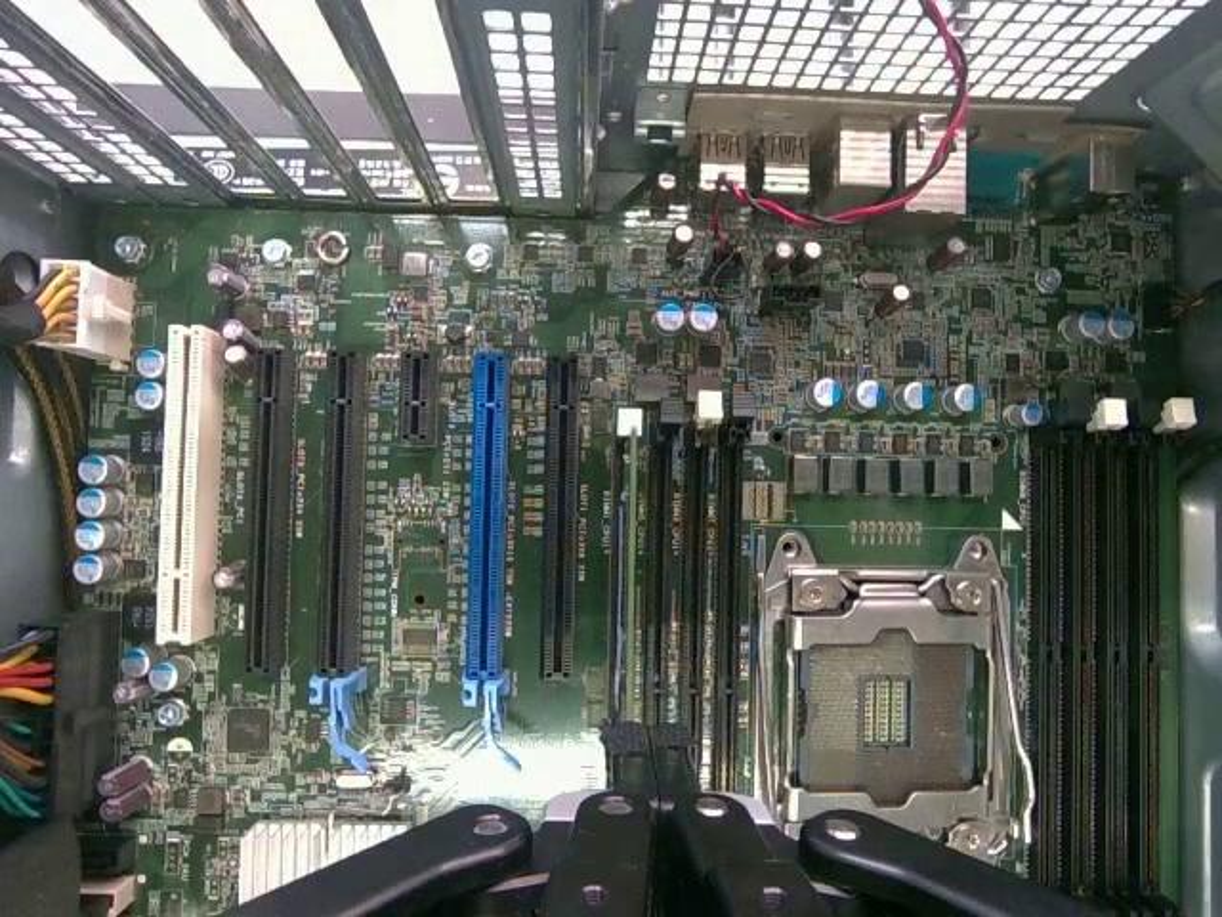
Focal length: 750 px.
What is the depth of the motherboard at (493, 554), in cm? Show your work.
Actual span ≈ 30.8 cm
Opposite edges: (122, 562), (1166, 540)
Span in the image = √((1166 - 122)² + (562 - 540)²) = 1044 px
Depth = focal length × actual span / span in the image = 750 × 30.8 / 1044 = 22.1 cm
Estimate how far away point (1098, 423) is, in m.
0.21
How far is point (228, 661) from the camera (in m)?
0.21
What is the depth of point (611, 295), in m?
0.22
